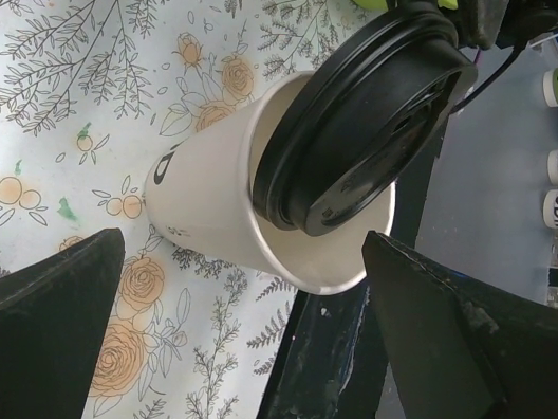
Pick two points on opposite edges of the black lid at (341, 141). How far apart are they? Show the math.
Actual size ≈ 8.2 cm
Edges: (272, 223), (445, 19)
Size in the image = √((445 − 272)² + (223 − 19)²) = 267 px
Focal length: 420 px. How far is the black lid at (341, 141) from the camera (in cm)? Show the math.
Distance = focal length × actual size / size in the image = 420 × 8.2 / 267 = 12.9 cm
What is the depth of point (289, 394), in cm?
29.5
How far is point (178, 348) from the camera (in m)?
0.240
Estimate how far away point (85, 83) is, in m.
0.218
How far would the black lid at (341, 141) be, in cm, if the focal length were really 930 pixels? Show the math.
Distance = focal length × actual size / size in the image = 930 × 8.2 / 267 = 28.6 cm
